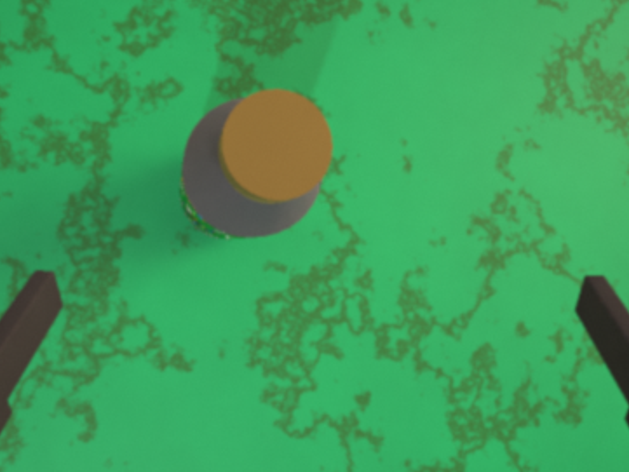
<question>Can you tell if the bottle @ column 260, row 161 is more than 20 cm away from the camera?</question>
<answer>No</answer>
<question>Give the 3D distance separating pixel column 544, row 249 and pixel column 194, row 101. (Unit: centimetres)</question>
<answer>22.1 cm</answer>
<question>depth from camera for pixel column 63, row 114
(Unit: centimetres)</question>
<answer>28.7 cm</answer>
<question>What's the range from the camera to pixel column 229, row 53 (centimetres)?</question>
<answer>30.6 cm</answer>
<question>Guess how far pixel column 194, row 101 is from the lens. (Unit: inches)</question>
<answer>11.9 in</answer>
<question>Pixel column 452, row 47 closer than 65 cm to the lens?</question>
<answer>Yes</answer>
